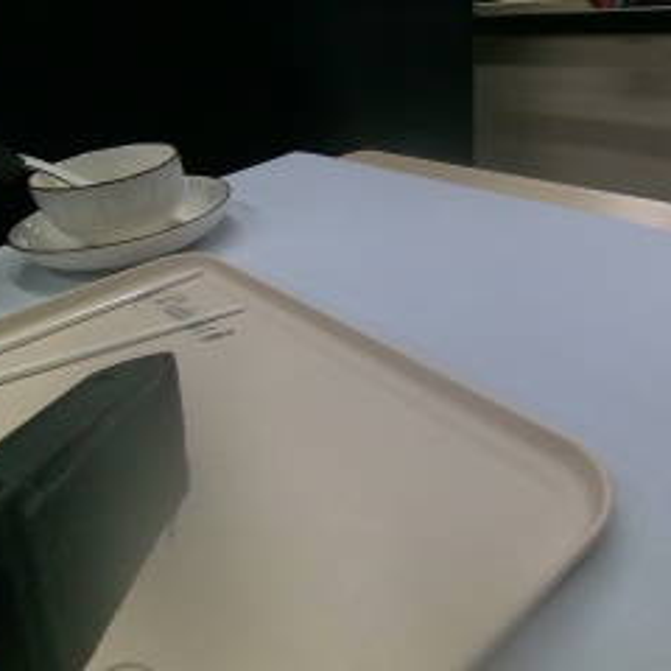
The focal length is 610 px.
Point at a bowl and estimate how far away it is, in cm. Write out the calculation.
Location: (113, 211)
Edges: (44, 211), (182, 177)
Size in pixels = √((182 - 44)² + (211 - 177)²) = 142 px
True size ≈ 10.3 cm
Depth = focal length · true size / size in pixels = 610 · 10.3 / 142 = 44.2 cm
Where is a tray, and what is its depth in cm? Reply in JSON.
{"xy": [392, 510], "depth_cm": 23.4}
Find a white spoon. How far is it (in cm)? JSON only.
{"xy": [34, 163], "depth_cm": 47.1}
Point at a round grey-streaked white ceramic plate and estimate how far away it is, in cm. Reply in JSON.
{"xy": [60, 253], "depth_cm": 44.9}
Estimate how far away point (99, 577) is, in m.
0.068
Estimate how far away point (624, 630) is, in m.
0.187
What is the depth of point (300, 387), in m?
0.310
